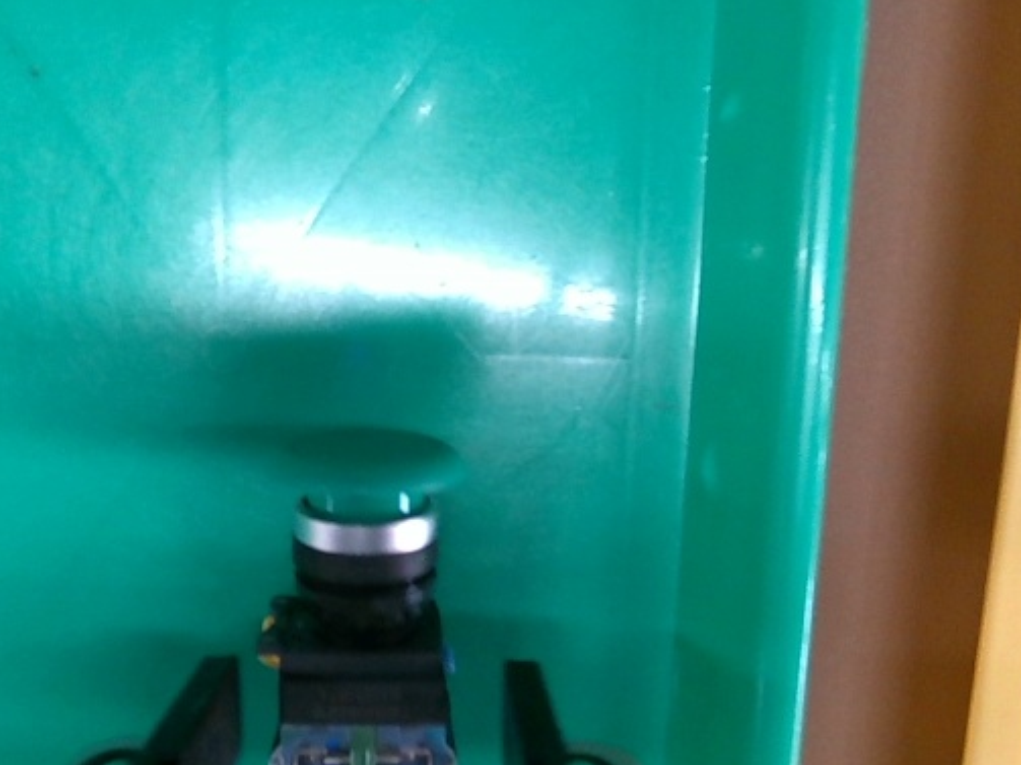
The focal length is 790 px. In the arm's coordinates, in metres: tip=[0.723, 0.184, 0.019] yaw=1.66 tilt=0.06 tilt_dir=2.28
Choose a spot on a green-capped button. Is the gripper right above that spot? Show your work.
Green-capped button: at (364, 646)
Spot straight below the gripper: (375, 702)
Offset right in the picture: about -0.002 m
Offset up in the picture: about 0.015 m
Picture right, in the arm's axes = (cos(yaw), sin(yaw)) = (cos(1.66), sin(1.66)) = (-0.089, 0.996)
Picture up, in the arm's axes = (-sin(yaw), cos(yaw)) = (-0.996, -0.089)
Move = offset right * picture right + offset up * picture up = -0.002 * (-0.089, 0.996) + 0.015 * (-0.996, -0.089) = (-0.015, -0.003) m
Goal = tip + move = (0.723, 0.184) + (-0.015, -0.003) = (0.708, 0.181) m
Length of the move = sqrt((-0.015)^2 + (-0.003)^2) = 0.015 m
Lined up (within 0.02 m)? 0.015 < 0.02, so yes
